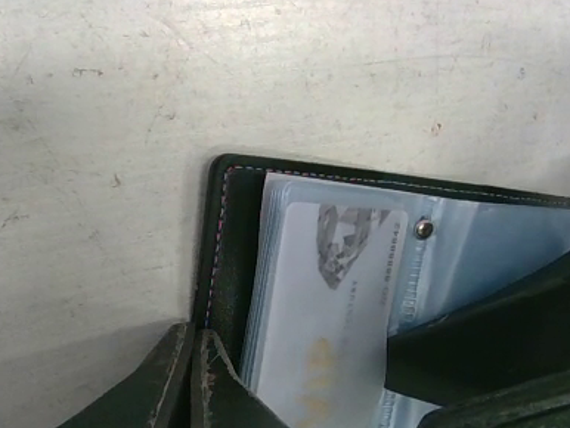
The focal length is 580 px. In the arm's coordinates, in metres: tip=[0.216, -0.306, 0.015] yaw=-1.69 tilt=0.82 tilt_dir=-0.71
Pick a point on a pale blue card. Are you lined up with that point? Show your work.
Pale blue card: at (334, 319)
Where the gripper would land if lowered vertically: (185, 335)
Offset right in the picture ≈ 0.040 m
Offset up in the picture ≈ 0.002 m
Picture right, in the arm's axes = (cos(yaw), sin(yaw)) = (cos(-1.69), sin(-1.69)) = (-0.119, -0.993)
Picture up, in the arm's axes = (-sin(yaw), cos(yaw)) = (0.993, -0.119)
Move = offset right × picture right + offset up × picture up = 0.040 × (-0.119, -0.993) + 0.002 × (0.993, -0.119) = (-0.003, -0.040) m
Target = tip + move = (0.216, -0.306) + (-0.003, -0.040) = (0.213, -0.346) m
Length of the move = √((-0.003)² + (-0.040)²) = 0.040 m
Lined up (within 0.02 m)? 0.040 ≥ 0.02, so no
